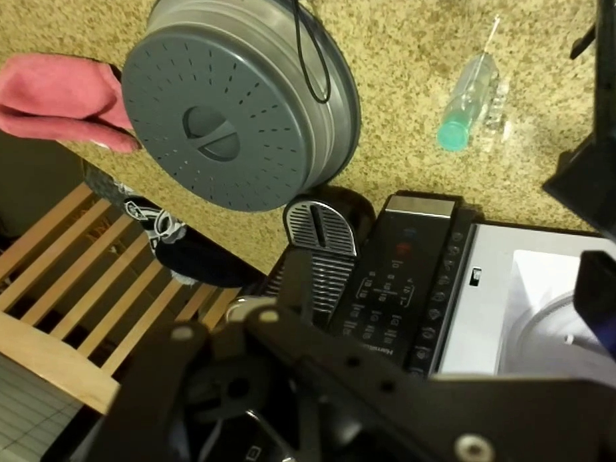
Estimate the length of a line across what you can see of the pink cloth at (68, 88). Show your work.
Physical span ≈ 11.2 cm
Opposite edges: (60, 141), (73, 57)
Span in the image = √((73 − 60)² + (141 − 57)²) = 85 px
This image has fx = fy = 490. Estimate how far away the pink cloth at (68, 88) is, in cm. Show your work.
Distance from the camera = focal length × physical span / span in the image = 490 × 11.2 / 85 = 64.6 cm
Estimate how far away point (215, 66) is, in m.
0.436
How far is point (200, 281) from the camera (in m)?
1.196
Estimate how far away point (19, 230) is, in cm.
310.3
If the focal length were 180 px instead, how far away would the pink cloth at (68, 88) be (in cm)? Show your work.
Distance from the camera = focal length × physical span / span in the image = 180 × 11.2 / 85 = 23.7 cm
